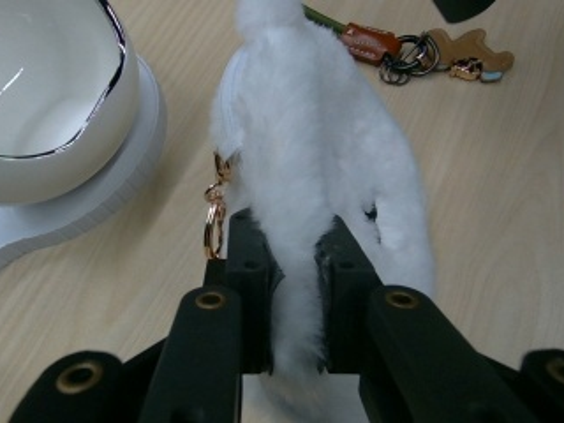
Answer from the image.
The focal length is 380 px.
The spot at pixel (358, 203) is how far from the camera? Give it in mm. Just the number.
130

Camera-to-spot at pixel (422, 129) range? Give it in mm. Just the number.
237

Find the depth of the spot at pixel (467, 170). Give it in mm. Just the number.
224

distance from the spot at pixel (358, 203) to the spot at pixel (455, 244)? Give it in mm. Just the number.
103

